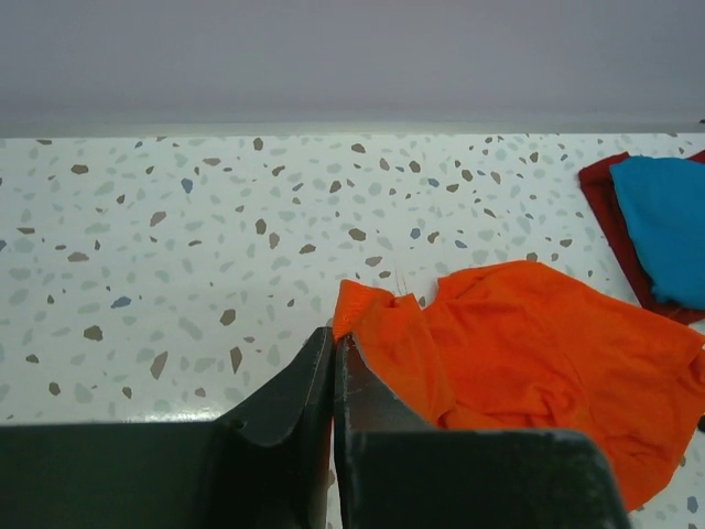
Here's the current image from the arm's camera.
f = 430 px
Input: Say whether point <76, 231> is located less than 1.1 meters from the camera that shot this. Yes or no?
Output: yes
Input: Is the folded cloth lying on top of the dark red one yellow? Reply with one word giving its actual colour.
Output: Blue
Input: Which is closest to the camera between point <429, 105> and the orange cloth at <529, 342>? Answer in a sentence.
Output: Of point <429, 105> and the orange cloth at <529, 342>, the camera is closer to the orange cloth at <529, 342>.
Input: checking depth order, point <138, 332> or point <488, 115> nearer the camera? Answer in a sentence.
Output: Checking point <138, 332> against point <488, 115>, the one with less depth is point <138, 332>.
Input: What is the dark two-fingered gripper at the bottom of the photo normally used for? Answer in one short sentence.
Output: It is used to grasp and move objects.
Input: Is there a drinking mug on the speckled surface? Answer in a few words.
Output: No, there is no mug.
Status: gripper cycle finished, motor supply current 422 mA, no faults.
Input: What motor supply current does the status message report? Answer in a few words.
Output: 422 mA
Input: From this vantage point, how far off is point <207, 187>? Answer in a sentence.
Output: From where the picture was taken, point <207, 187> is about 0.508 meters away.
